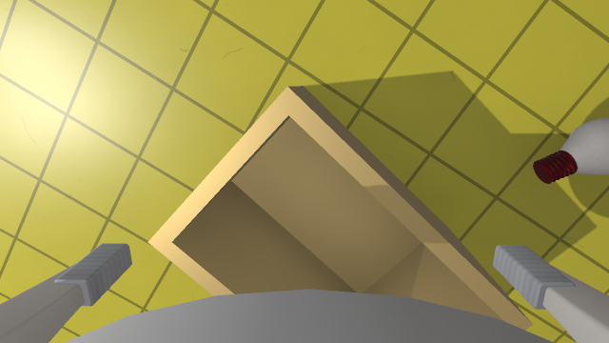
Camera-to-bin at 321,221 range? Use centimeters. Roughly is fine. 20 centimeters
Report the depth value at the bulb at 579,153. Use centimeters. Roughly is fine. 17 centimeters
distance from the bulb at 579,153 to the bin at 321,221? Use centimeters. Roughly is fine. 14 centimeters
